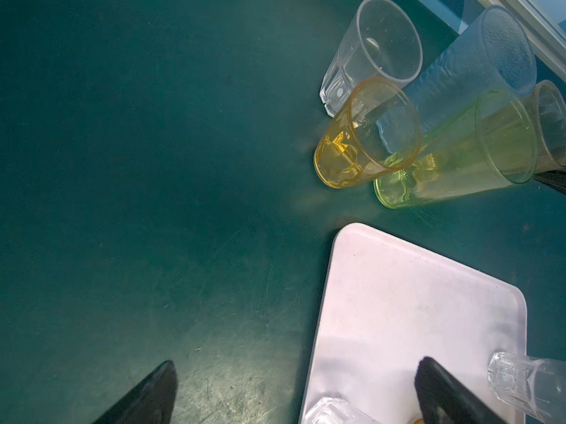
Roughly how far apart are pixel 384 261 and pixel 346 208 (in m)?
0.081

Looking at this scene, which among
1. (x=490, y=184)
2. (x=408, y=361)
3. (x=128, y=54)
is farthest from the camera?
(x=408, y=361)

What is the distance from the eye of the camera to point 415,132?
228 millimetres

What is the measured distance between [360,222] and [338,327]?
11.7cm

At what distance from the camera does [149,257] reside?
0.214 metres

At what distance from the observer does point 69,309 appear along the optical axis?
0.622 ft

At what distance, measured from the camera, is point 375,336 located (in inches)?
10.59

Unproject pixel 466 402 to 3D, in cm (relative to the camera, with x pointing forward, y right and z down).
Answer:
(6.2, 5.4, 5.2)

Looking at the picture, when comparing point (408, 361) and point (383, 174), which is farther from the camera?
point (408, 361)

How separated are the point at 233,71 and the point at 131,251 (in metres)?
0.202

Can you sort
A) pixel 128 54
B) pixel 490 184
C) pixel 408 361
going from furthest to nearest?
pixel 408 361, pixel 128 54, pixel 490 184

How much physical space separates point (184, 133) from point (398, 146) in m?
0.214

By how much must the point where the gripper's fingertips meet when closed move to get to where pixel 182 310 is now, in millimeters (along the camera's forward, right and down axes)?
(124, -94, 25)

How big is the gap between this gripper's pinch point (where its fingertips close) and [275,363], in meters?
0.164

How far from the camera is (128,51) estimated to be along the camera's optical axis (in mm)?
244

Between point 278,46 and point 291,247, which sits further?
point 278,46

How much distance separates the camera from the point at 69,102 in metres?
0.220

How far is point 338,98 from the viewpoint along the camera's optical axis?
0.921ft

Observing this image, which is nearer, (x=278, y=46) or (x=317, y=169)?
(x=317, y=169)

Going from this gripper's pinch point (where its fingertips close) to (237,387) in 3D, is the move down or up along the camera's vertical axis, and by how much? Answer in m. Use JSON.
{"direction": "down", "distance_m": 0.096}

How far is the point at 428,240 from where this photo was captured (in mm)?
330

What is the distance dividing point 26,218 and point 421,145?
0.345 m

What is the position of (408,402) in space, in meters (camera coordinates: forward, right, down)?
(0.268, 0.157, 0.220)

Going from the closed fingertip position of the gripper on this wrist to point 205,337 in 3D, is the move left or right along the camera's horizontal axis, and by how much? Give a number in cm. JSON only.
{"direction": "left", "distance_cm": 7.5}

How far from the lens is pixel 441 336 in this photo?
11.93 inches

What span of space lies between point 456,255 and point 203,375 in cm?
37.3

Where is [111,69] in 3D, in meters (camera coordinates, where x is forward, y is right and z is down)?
(0.236, -0.154, -0.119)
